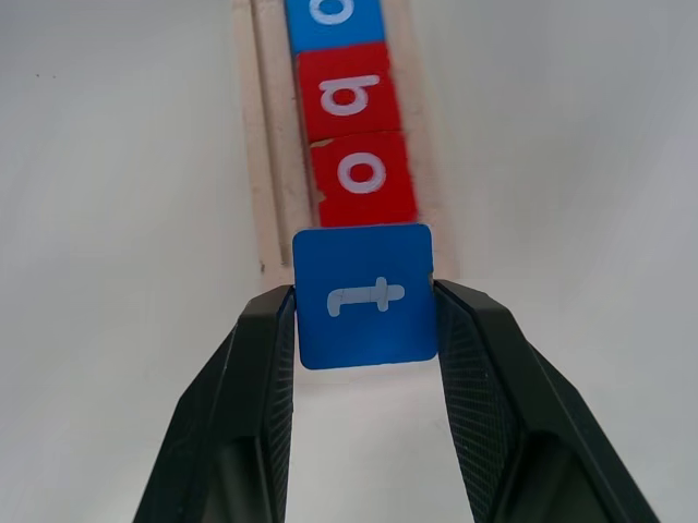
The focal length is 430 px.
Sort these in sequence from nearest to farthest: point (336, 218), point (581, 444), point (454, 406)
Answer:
1. point (581, 444)
2. point (454, 406)
3. point (336, 218)

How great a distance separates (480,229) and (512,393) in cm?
9.2

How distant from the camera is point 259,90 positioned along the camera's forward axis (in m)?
0.156

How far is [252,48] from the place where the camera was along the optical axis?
160 millimetres

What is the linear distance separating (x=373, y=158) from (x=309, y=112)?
0.028 m

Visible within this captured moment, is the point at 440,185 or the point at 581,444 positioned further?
the point at 440,185

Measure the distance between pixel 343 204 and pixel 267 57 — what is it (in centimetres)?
6.5

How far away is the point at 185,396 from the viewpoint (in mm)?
64

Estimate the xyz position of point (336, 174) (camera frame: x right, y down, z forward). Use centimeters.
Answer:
(-0.2, -2.9, 14.5)

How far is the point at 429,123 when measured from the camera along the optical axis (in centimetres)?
15.1

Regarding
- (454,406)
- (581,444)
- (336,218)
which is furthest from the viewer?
(336,218)

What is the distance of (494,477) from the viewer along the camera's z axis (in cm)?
6.4

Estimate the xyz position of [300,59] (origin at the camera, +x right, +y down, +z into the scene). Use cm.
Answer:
(-1.5, -7.2, 15.2)

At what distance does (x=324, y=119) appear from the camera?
5.81 inches

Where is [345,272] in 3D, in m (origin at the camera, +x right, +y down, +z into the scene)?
(0.000, 0.003, 0.097)

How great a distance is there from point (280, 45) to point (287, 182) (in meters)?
0.054

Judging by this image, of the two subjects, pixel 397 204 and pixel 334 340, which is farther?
pixel 397 204

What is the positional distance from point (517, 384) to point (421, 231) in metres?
0.044

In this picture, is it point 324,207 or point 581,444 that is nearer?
point 581,444

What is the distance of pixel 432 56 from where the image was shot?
6.16 inches

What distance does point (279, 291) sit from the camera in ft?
0.309

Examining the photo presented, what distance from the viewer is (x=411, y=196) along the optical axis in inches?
5.63
